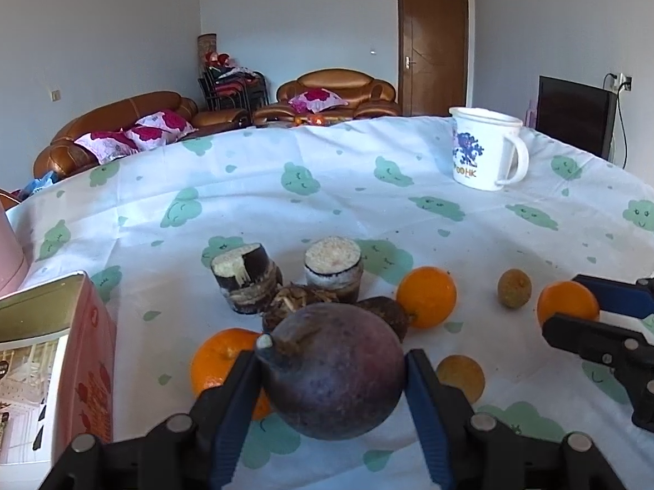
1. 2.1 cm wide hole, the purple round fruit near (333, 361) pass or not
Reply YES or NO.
NO
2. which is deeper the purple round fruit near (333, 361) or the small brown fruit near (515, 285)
That would be the small brown fruit.
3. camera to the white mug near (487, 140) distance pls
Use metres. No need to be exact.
Somewhere near 0.36 m.
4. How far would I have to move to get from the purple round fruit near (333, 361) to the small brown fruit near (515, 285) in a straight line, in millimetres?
Around 163 mm, point to point.
